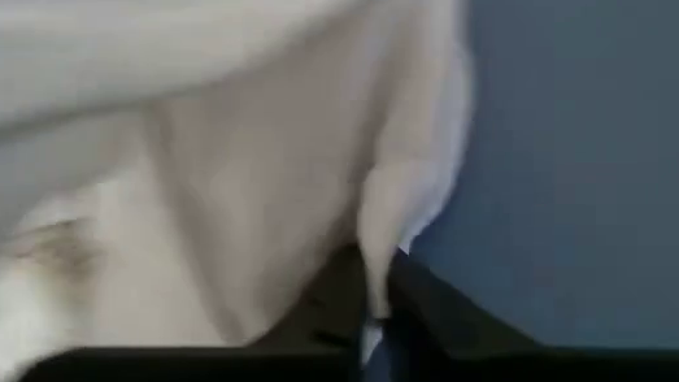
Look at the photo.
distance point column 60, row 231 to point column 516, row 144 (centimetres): 15.5
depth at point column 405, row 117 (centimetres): 12.2
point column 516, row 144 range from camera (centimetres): 12.4
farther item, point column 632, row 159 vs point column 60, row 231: point column 60, row 231
